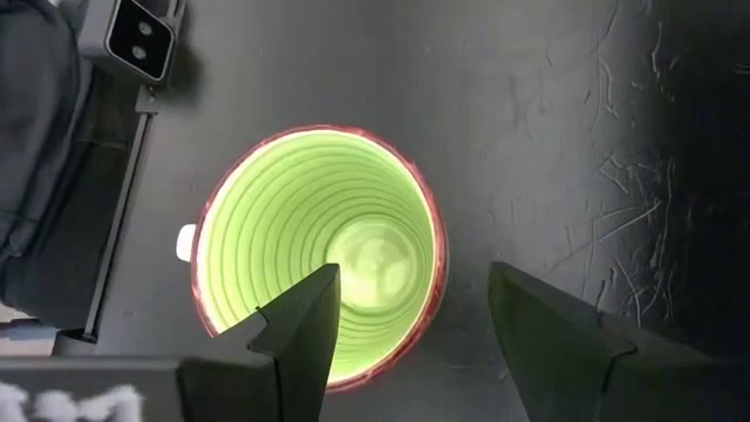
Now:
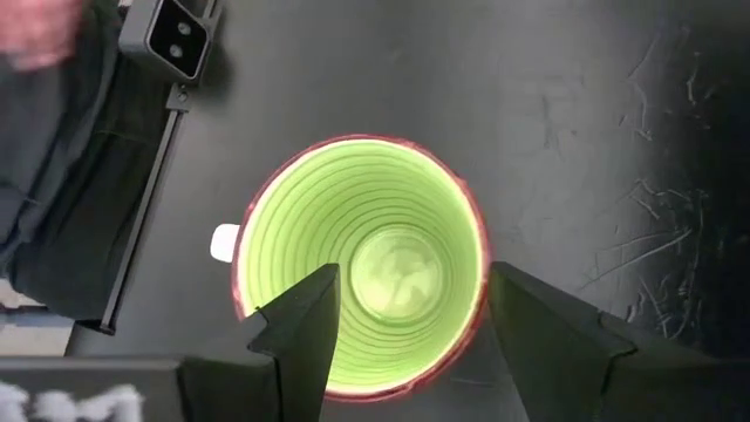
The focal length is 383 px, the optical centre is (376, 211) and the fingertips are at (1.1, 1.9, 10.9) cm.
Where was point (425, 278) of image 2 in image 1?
[401, 268]
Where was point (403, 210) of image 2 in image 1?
[371, 200]
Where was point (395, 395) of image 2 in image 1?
[358, 383]
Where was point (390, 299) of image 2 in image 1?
[367, 290]
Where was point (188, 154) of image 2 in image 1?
[160, 156]
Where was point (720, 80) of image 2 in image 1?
[684, 49]
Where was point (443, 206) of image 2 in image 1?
[404, 194]
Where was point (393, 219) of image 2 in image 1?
[363, 210]
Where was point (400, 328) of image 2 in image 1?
[374, 318]
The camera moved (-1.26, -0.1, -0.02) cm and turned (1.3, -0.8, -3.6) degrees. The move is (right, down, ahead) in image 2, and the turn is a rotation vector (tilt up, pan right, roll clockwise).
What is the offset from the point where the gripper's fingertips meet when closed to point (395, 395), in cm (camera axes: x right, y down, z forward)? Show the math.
Same point in image 1: (358, 383)
Lens distortion: small
With the camera's turn undone = (358, 383) rotated by (-1.3, 0.8, 3.6) degrees = (352, 392)
Disparity in x = 352 - 395 = -43 px
Pixels from centre = 352 - 376 = -24 px
Depth = (focal length * move right - pixels from centre * move ahead) / disparity = (383 * (-1.26) - (-24) * (-0.02)) / (-43) = (-482.58 - 0.48) / (-43) = -483.06 / (-43) = 11.2 cm
Right of the camera = (x - centre x) * depth / focal length = (395 - 376) * 11.2 / 383 = 0.6 cm
Down from the camera = (y - centre y) * depth / focal length = (395 - 211) * 11.2 / 383 = 5.4 cm
Offset = (right, down, depth) - fingertips = (0.6, 5.4, 11.2) - (1.1, 1.9, 10.9) = (-0.5, 3.5, 0.3) cm
Would closing now pinch that exact spot? no
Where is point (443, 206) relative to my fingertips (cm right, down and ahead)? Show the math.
Same point in image 1: (404, 194)
Lens distortion: small
With the camera's turn undone = (404, 194) rotated by (-1.3, 0.8, 3.6) degrees = (410, 205)
Disparity in x = 410 - 443 = -33 px
Pixels from centre = 410 - 376 = 34 px
Depth = (focal length * move right - pixels from centre * move ahead) / disparity = (383 * (-1.26) - 34 * (-0.02)) / (-33) = (-482.58 - (-0.68)) / (-33) = -481.9 / (-33) = 14.6 cm
Right of the camera = (x - centre x) * depth / focal length = (443 - 376) * 14.6 / 383 = 2.6 cm
Down from the camera = (y - centre y) * depth / focal length = (206 - 211) * 14.6 / 383 = -0.2 cm
Offset = (right, down, depth) - fingertips = (2.6, -0.2, 14.6) - (1.1, 1.9, 10.9) = (1.5, -2.1, 3.7) cm
Would closing now pinch that exact spot? no
